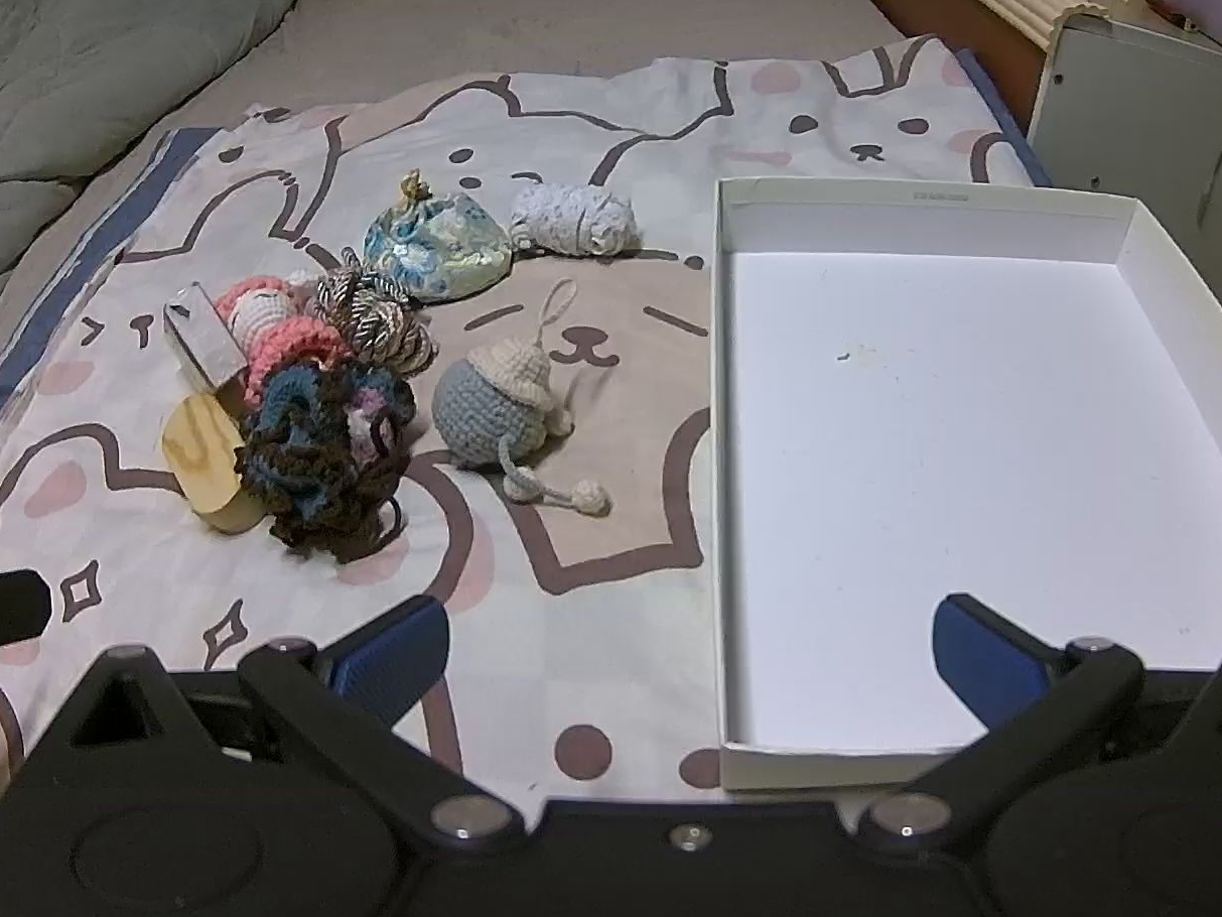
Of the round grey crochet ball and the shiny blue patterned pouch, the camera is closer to the round grey crochet ball.
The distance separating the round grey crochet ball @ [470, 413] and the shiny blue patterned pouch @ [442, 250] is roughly 0.150 metres.
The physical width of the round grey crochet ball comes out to 0.050 metres.
